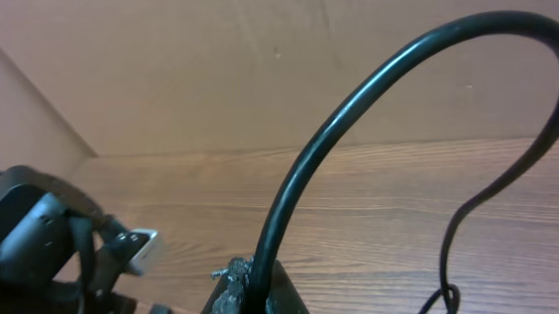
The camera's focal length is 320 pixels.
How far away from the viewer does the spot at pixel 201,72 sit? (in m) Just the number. 0.644
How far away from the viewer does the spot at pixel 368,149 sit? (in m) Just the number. 0.646
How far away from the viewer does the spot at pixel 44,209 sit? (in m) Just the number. 0.205
